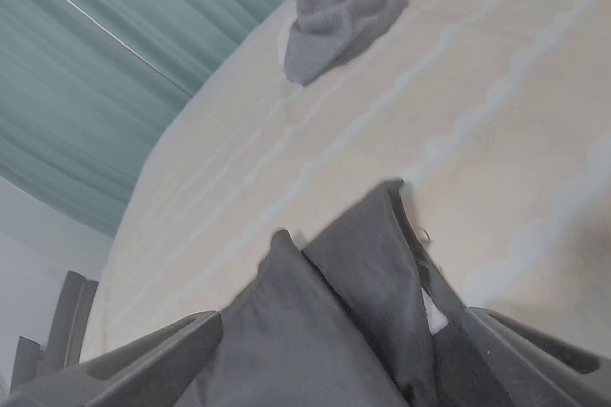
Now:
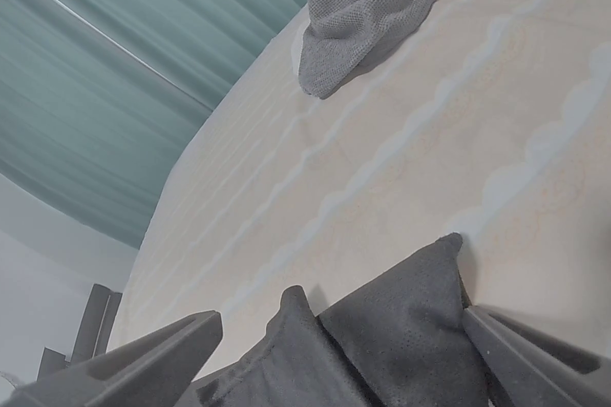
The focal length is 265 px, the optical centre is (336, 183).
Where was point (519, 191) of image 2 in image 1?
[448, 151]
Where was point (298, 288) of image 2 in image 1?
[284, 231]
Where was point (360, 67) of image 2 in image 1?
[338, 60]
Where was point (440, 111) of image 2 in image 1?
[397, 97]
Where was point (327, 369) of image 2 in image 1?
[305, 285]
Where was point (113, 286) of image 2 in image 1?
[88, 274]
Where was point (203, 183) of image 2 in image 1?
[187, 162]
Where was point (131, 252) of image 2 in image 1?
[105, 237]
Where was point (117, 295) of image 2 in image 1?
[91, 282]
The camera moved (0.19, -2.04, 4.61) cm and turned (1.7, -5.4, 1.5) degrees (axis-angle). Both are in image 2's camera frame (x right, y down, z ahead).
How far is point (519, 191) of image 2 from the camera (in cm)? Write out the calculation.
Match in image 1: (448, 151)
Lens distortion: too large to triangulate
Depth ≈ 10.2 cm
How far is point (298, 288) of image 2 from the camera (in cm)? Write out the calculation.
Match in image 1: (284, 231)
Lens distortion: small
Corrected for the turn = (284, 231) rotated by (-1.7, 5.4, -1.5) degrees = (311, 239)
Parallax in y = 239 − 288 = -49 px
Pixels from centre = 239 − 183 = 56 px
Depth = (focal length × move down − pixels from centre × move ahead) / parallax = (265 × (-2.04) − 56 × 4.61) / (-49) = (-540.6 − 258.16) / (-49) = -798.76 / (-49) = 16.3 cm
